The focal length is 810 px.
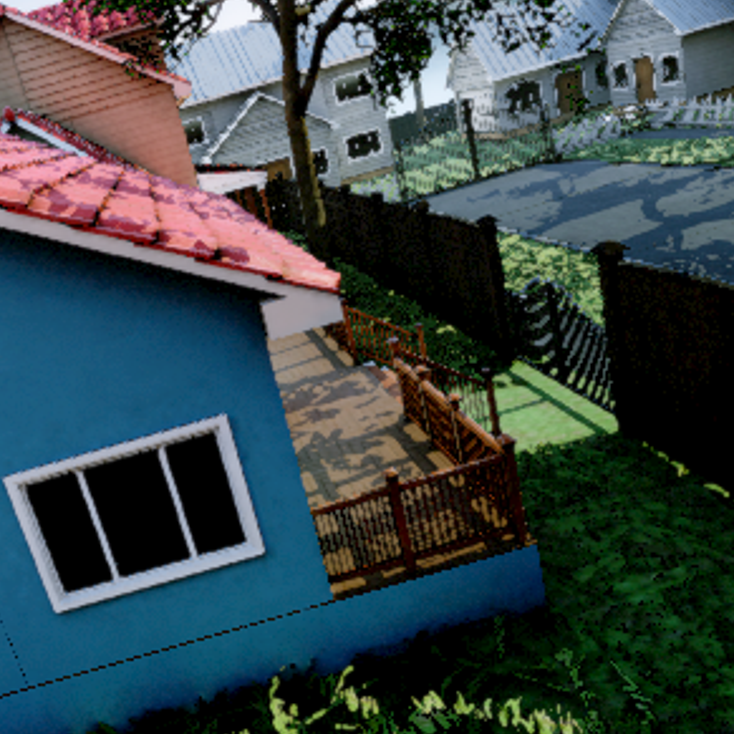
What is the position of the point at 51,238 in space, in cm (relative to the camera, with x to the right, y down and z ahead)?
(-240, -98, 582)

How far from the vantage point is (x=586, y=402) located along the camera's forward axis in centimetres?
1292

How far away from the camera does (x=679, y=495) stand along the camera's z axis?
9988 mm

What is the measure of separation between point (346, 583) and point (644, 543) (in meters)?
3.29

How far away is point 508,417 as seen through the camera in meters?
12.8

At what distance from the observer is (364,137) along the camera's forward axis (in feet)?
146

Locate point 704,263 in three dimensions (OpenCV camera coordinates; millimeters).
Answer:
(6827, -2124, 18743)

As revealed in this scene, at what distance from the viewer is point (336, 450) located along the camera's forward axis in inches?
427

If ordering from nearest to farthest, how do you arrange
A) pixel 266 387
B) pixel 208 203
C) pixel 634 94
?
pixel 266 387 < pixel 208 203 < pixel 634 94

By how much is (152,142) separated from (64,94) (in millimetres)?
2776

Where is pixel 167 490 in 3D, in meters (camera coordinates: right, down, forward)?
(-1.79, 1.10, 6.95)

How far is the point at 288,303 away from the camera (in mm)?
6463

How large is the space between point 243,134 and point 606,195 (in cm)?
1912

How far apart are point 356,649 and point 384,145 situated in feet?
130

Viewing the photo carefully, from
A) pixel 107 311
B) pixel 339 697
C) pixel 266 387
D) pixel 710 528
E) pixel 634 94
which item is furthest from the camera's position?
pixel 634 94

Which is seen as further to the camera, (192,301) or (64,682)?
(64,682)

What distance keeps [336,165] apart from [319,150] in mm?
1173

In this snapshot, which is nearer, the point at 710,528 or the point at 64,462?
the point at 64,462

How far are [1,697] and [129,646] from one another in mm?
1325

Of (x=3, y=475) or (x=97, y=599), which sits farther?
(x=97, y=599)

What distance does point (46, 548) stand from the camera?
22.2 ft

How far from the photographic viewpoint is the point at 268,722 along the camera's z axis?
7.23 metres

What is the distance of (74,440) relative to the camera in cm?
658
